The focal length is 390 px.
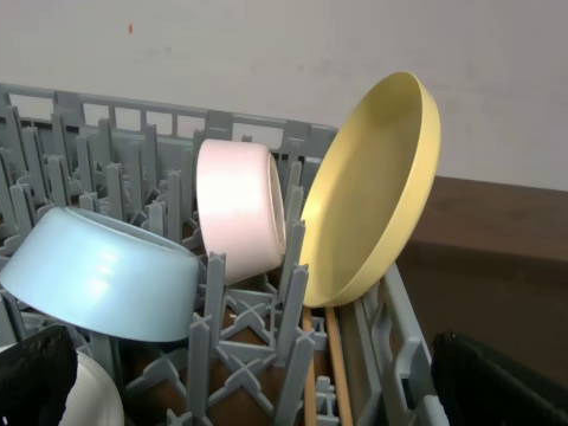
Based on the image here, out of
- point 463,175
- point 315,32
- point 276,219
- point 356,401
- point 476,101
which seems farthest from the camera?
point 463,175

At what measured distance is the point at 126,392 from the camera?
0.23 m

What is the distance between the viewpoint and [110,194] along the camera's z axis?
342mm

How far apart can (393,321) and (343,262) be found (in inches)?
3.99

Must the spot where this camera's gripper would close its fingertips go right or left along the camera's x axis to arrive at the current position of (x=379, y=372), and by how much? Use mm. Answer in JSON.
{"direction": "right", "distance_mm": 63}

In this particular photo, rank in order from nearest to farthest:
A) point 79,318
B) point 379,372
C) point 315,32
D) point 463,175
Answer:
point 79,318 < point 379,372 < point 315,32 < point 463,175

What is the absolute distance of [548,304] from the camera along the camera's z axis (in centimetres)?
39.9

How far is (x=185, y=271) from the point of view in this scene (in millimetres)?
220

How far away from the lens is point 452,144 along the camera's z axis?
623mm

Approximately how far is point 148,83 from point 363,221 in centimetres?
40.6

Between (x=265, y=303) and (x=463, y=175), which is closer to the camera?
(x=265, y=303)

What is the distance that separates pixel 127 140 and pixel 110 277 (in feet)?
0.95

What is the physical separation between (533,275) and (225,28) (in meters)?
0.48

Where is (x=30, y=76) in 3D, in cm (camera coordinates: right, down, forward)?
(-37.8, -20.4, 53.8)

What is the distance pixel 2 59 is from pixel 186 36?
276 mm

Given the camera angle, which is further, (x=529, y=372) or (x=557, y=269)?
(x=557, y=269)

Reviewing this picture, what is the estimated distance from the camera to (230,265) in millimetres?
271

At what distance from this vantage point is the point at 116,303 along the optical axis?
0.18 m

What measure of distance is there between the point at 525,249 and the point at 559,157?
0.817 ft

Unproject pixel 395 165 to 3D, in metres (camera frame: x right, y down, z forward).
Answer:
(0.082, -0.036, 0.295)

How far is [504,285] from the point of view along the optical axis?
41.6 centimetres

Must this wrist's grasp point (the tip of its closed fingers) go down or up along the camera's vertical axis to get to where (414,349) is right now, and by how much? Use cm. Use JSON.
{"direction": "down", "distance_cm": 3.5}

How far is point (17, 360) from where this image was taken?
0.07 meters

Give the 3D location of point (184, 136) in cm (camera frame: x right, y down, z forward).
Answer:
(-13.2, -10.0, 49.7)

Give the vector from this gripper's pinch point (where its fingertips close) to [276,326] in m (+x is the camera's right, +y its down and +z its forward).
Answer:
(0.003, 0.055, 0.209)

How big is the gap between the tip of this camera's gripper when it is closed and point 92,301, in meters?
0.12

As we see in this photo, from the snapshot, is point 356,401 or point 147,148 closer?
point 356,401
